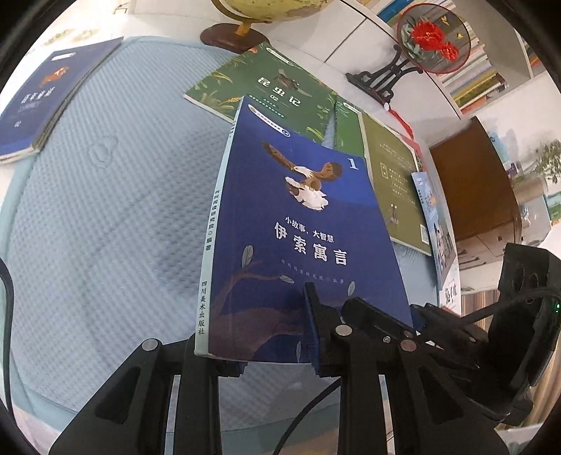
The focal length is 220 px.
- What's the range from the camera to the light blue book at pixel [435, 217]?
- I'd say 0.336 m.
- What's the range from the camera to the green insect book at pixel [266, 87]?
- I'd say 0.227 m.
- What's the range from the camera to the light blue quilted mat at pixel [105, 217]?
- I'd say 0.119 m.
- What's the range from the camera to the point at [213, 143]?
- I'd say 0.176 m.
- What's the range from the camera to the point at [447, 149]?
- I'd say 0.544 m.
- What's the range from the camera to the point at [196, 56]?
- I'd say 0.200 m.
